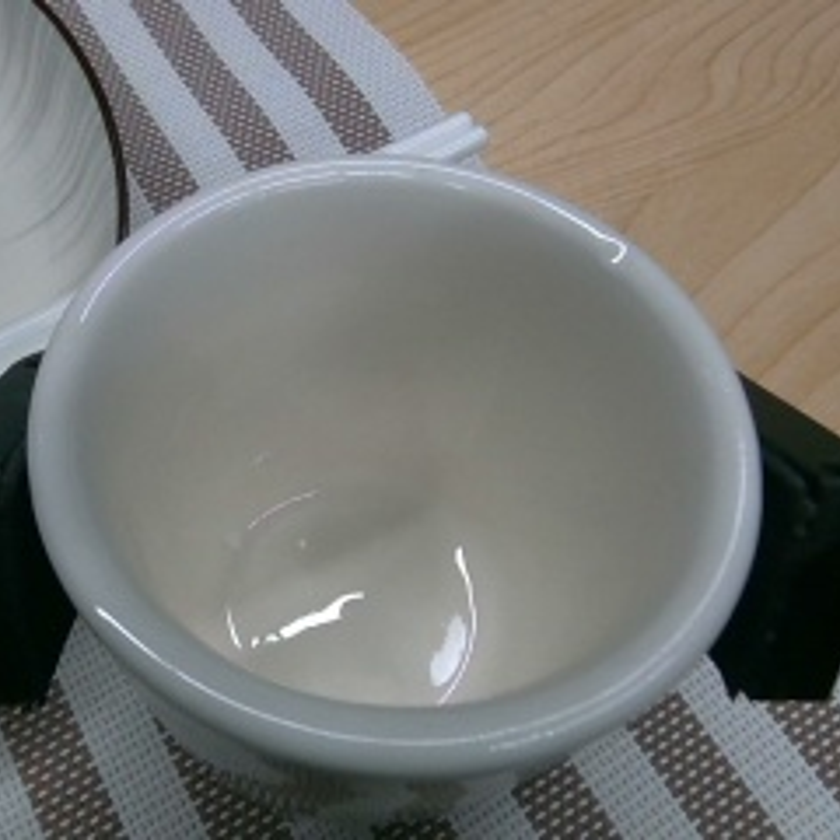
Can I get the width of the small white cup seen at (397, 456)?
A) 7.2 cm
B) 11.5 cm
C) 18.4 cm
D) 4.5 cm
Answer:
A
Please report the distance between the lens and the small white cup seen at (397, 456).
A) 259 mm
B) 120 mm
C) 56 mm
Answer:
B
